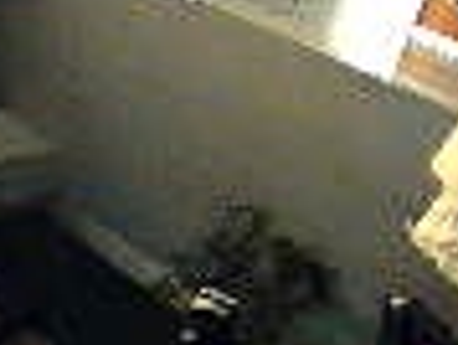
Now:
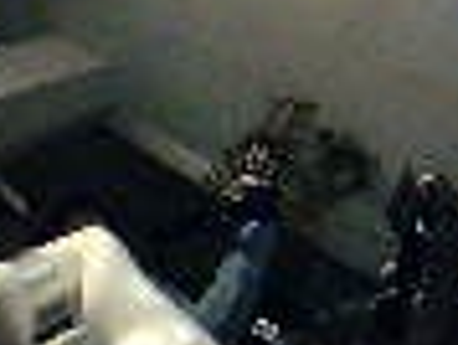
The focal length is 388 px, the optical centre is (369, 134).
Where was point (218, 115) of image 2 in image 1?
[167, 214]
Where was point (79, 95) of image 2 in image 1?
[22, 177]
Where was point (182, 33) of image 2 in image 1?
[137, 126]
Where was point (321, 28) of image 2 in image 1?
[283, 133]
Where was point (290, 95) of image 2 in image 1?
[246, 201]
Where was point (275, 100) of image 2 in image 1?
[229, 205]
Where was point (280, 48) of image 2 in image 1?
[239, 151]
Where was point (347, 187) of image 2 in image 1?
[304, 301]
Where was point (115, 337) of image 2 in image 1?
out of view
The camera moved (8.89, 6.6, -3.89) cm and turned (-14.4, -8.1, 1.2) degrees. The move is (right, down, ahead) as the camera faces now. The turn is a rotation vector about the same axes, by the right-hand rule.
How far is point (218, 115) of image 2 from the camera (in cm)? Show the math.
Same point in image 1: (167, 214)
Lens distortion: too large to triangulate
Estimated depth ≈ 261.3 cm
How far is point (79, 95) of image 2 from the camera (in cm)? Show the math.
Same point in image 1: (22, 177)
Lens distortion: too large to triangulate
Estimated depth ≈ 256.5 cm
